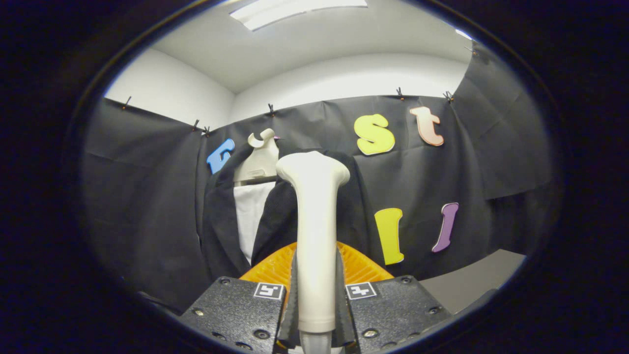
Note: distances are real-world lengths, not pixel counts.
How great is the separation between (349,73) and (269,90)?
0.946m

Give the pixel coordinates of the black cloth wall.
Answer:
[147, 196]

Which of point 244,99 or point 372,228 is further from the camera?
point 244,99

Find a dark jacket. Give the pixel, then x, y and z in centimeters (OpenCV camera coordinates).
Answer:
[221, 216], at (-20.8, 9.2, 28.1)

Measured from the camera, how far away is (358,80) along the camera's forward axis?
1094mm

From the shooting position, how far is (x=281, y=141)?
343 millimetres

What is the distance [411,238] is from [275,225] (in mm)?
626

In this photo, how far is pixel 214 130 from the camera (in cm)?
97.0

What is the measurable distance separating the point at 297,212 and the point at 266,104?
64.20 inches

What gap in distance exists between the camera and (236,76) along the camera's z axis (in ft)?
4.665

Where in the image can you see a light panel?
(295, 10)

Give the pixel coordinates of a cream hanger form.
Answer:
(259,160)

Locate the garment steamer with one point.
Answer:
(314,236)

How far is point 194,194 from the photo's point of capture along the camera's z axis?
0.784 metres

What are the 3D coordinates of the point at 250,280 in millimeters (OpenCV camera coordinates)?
(-42, 72, 70)

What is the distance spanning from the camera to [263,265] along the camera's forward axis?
0.298ft

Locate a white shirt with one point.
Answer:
(249,211)

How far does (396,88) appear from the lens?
79.8cm

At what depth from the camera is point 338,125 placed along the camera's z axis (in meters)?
0.794

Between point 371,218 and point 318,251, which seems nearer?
point 318,251

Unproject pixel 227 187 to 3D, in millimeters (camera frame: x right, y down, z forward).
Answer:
(-205, 22, 313)

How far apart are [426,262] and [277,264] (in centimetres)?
81.5

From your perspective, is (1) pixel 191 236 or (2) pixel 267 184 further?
(1) pixel 191 236
